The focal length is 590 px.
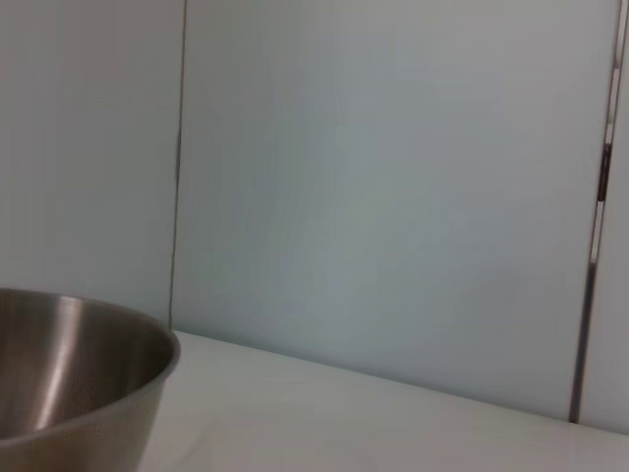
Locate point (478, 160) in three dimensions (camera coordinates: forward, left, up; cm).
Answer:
(51.1, -13.4, 6.6)

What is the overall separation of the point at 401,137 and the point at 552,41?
0.143m

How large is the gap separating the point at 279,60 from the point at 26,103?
33.7cm

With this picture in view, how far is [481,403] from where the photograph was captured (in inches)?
20.53

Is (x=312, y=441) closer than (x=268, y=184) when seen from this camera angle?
Yes

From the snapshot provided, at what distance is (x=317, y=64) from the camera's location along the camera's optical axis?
0.570 metres

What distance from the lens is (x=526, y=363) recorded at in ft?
1.664

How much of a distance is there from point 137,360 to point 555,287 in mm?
344

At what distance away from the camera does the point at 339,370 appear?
1.882 ft

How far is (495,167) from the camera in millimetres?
505

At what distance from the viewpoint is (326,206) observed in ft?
1.897

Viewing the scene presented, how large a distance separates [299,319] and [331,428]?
0.166 meters

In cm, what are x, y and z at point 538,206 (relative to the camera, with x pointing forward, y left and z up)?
(49.3, -17.8, 2.6)

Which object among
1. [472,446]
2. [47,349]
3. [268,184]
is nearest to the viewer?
[47,349]

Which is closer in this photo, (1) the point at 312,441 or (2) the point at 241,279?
(1) the point at 312,441

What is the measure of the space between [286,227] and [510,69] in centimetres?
25.3

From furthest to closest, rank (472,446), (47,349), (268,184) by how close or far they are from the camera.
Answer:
(268,184)
(472,446)
(47,349)

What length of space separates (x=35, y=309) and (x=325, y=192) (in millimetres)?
310

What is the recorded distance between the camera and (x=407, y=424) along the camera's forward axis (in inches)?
18.35

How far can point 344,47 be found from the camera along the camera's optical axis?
55.7cm

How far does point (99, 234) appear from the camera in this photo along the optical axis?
2.298 feet

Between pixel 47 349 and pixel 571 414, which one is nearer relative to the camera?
pixel 47 349

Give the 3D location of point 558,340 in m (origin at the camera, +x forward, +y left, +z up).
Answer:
(0.494, -0.196, -0.085)
